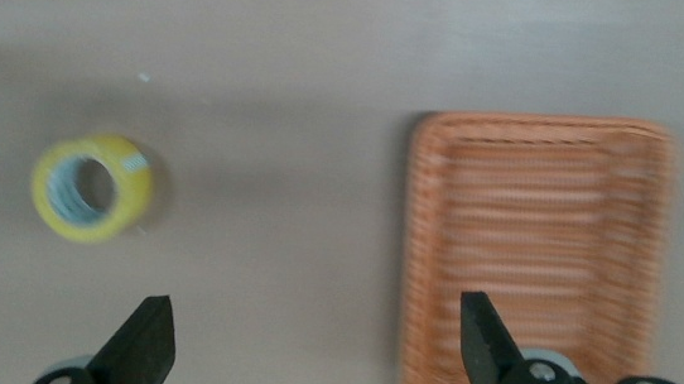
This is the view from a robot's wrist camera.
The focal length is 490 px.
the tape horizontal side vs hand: left
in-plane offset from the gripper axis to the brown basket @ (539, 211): right: 0.218 meters, down: 0.075 meters
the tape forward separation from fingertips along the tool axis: 0.342 meters
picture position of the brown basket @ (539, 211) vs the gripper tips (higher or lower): higher
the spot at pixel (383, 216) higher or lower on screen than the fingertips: higher
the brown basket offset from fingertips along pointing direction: 0.351 meters
